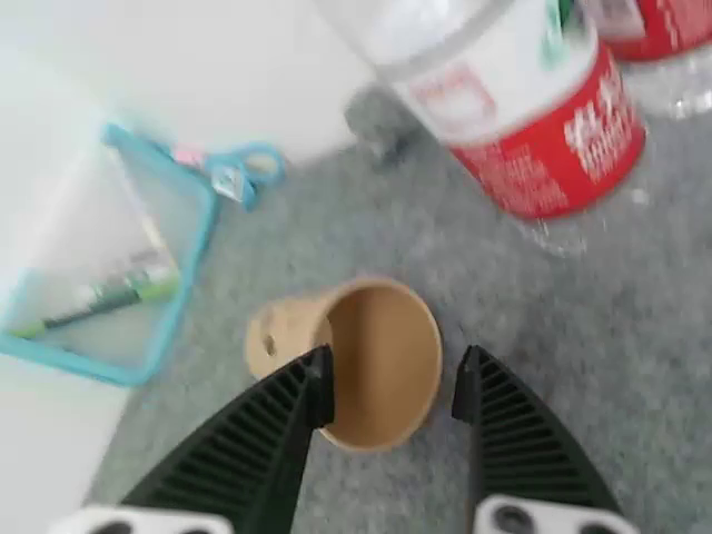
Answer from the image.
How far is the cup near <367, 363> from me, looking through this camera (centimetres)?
About 24cm.
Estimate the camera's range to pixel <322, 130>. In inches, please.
About 16in.
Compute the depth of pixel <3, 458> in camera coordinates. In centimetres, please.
About 40cm.
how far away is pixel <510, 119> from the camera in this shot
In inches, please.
About 6in.
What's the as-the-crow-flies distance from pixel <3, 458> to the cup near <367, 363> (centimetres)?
About 34cm.
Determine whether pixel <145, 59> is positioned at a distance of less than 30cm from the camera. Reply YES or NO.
NO.
